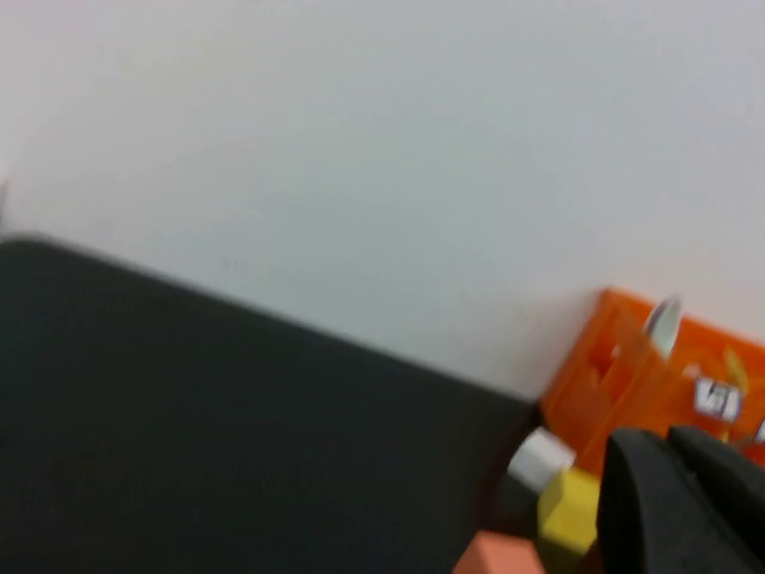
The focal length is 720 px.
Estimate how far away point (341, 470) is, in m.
0.472
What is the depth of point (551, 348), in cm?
65.1
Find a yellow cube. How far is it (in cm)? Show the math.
Position in the image: (567, 508)
Edge pixels: (565, 547), (571, 469)
Size in pixels = sqrt((571 - 565)^2 + (547 - 469)^2) = 78 px
True size: about 5.3 cm
Distance from the camera = focal length * true size / size in pixels = 720 * 5.3 / 78 = 48.9 cm
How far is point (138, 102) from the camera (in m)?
0.556
